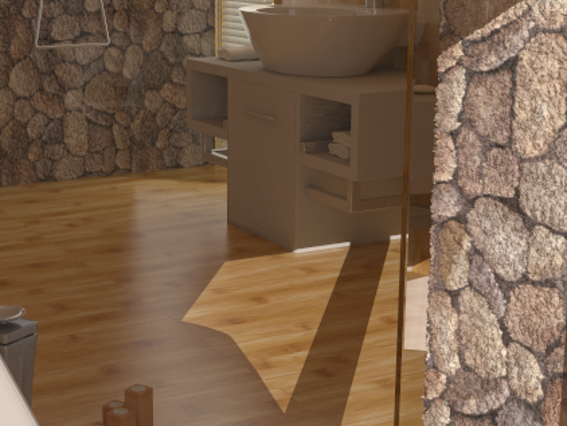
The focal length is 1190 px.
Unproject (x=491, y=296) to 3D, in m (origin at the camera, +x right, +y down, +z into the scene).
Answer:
(0.34, 0.14, 1.99)

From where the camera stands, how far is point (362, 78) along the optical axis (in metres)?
3.91

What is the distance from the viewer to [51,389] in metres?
2.76

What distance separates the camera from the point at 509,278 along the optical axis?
1948 millimetres

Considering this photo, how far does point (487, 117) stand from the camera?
1.95 m

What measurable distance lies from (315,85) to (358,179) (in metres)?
0.35

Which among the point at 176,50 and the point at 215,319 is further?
the point at 176,50

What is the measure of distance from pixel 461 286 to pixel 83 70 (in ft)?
10.6

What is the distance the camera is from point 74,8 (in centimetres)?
490

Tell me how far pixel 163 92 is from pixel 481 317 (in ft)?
11.0

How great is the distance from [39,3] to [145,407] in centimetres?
267

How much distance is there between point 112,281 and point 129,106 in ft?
5.44

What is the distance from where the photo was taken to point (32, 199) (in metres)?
4.69

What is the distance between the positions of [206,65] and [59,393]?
6.27 feet

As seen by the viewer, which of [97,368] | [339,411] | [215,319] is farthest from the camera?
[215,319]

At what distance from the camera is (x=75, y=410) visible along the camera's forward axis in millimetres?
2640

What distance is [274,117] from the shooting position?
3.99 metres

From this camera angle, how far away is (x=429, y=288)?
6.98 ft

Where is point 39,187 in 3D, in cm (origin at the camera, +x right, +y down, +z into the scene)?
(-102, -11, 491)

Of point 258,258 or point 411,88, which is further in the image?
point 258,258

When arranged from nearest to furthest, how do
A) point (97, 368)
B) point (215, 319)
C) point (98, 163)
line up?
point (97, 368)
point (215, 319)
point (98, 163)

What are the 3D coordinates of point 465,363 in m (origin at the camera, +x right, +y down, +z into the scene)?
(0.31, 0.26, 2.07)
